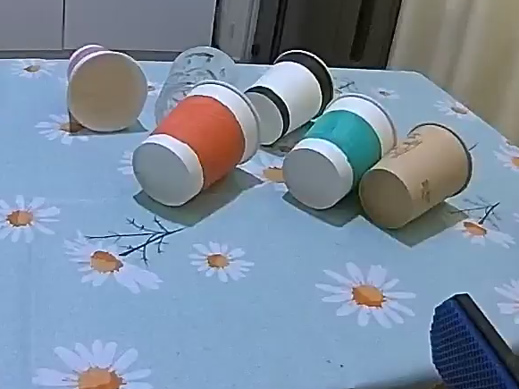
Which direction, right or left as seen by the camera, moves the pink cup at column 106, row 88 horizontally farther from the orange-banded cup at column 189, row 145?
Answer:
left
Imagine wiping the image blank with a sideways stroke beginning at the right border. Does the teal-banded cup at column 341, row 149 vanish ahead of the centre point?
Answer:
yes
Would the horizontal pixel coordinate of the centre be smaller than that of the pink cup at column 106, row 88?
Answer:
no
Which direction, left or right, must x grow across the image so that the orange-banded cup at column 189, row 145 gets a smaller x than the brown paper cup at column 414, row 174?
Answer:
right
